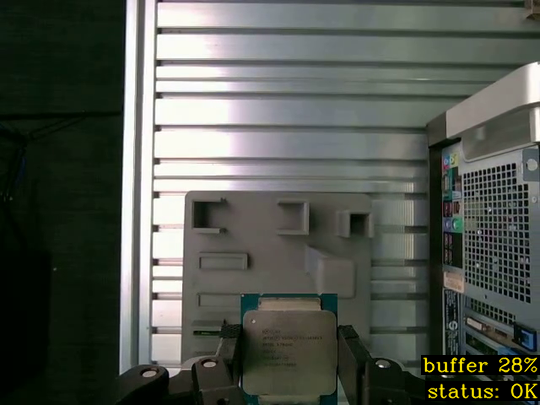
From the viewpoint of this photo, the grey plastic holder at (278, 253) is 38.8 cm away.
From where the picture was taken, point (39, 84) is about 123.9 cm away.
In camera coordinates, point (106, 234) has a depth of 121.2 cm.
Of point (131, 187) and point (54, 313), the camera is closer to point (131, 187).
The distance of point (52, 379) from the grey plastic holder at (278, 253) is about 125.4 cm.
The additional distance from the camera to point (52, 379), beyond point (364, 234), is 82.2 cm.
